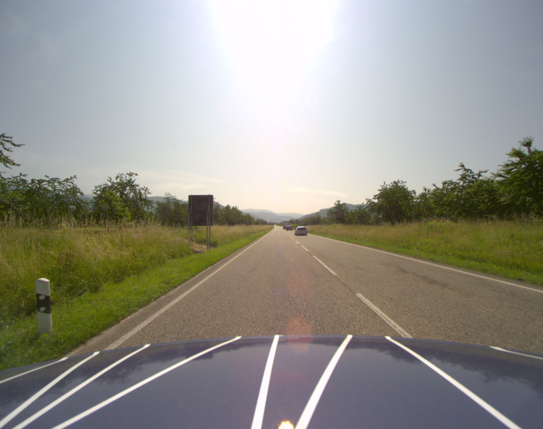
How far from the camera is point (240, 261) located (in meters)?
10.4

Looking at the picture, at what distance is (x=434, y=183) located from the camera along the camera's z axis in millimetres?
35656

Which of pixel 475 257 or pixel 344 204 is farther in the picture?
pixel 344 204

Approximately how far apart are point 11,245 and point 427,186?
45283 mm

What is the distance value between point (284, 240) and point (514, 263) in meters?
17.2

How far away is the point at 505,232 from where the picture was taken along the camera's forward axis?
31.3ft

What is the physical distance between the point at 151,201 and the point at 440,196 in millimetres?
33566

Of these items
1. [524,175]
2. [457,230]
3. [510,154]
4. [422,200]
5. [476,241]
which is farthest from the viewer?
[422,200]

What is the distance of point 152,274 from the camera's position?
296 inches

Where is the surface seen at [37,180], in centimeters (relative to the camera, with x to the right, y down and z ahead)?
(-2646, -378, 2539)

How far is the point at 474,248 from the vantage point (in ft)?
31.0

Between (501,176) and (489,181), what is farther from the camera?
(489,181)

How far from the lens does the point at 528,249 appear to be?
290 inches

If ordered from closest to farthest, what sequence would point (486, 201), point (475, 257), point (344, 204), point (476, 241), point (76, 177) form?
point (475, 257) → point (476, 241) → point (486, 201) → point (76, 177) → point (344, 204)

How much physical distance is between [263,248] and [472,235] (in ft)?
40.4

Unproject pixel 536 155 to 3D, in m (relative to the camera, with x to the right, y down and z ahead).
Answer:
(18.61, -4.10, 14.90)

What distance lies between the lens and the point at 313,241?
2101cm

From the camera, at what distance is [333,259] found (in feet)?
32.7

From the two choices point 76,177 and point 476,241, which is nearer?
point 476,241

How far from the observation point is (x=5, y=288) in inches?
167

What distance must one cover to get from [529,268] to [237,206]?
224 ft

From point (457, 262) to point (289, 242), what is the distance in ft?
44.0

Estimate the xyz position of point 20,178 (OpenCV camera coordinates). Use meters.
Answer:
(-33.67, -4.70, 30.27)
